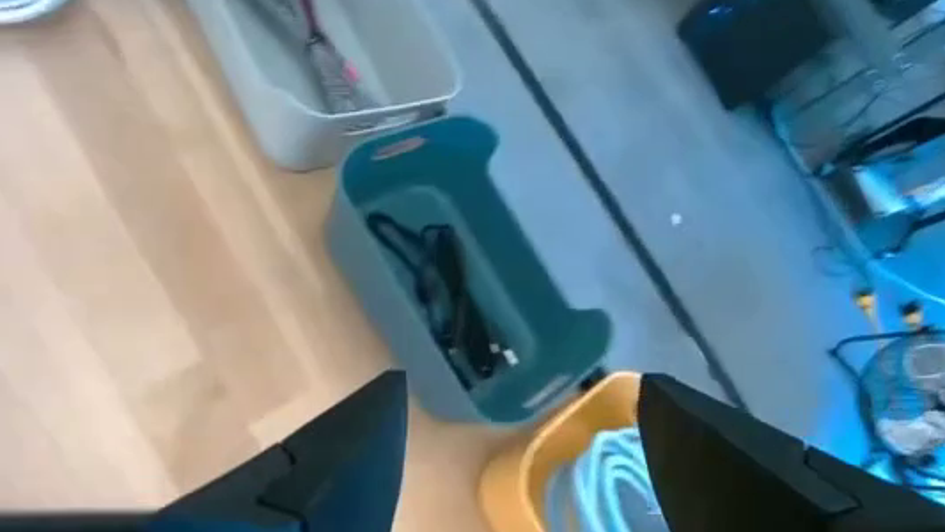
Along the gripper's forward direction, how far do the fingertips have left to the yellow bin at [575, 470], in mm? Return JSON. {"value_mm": 194}
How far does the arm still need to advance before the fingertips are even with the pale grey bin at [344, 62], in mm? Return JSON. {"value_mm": 399}
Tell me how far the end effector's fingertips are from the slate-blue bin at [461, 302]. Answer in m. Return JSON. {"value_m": 0.327}
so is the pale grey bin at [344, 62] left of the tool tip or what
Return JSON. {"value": true}
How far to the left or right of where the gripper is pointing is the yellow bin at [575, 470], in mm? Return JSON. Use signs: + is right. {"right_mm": 50}
